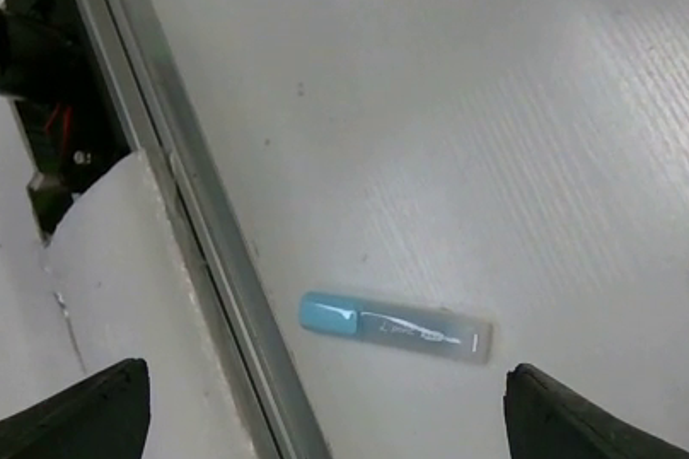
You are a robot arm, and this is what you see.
Side of the light blue highlighter with respect to the end effector: left or right? -> right
Along the approach axis only, how far from the fingertips to the light blue highlighter? -> 131 mm
